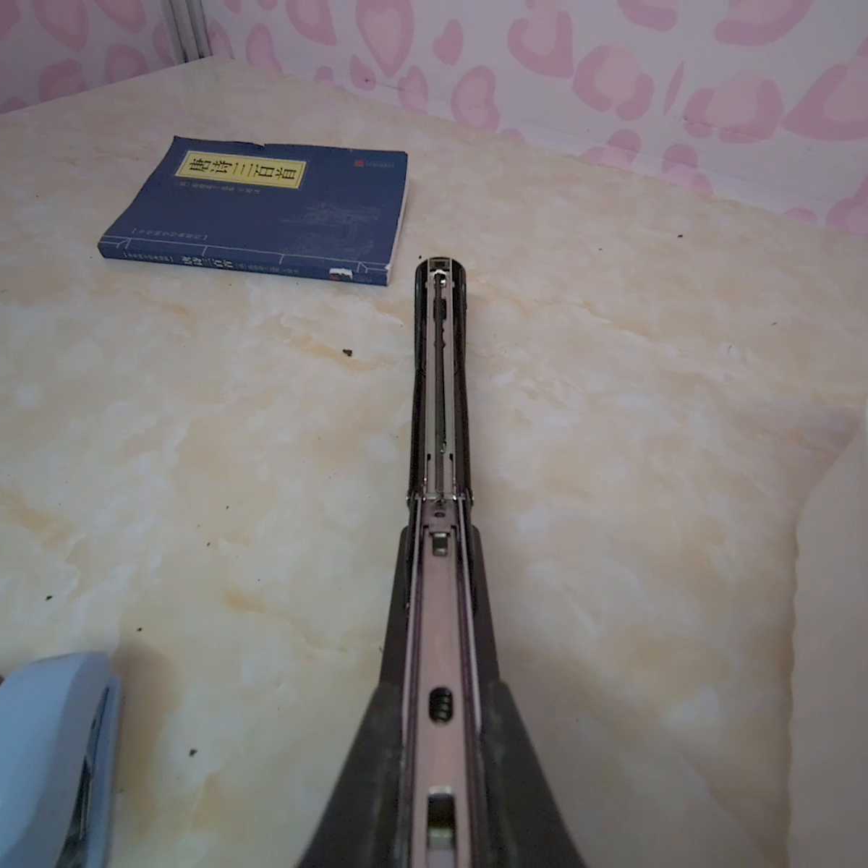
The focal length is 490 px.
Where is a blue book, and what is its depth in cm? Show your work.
Pixel: (278, 209)
Opposite edges: (138, 193), (400, 219)
Size in pixels = √((400 − 138)² + (219 − 193)²) = 263 px
Real size ≈ 18.4 cm
Distance = focal length × real size / size in pixels = 490 × 18.4 / 263 = 34.3 cm
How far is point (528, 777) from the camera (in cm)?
7.0
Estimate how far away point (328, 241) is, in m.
0.323
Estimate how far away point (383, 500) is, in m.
0.211
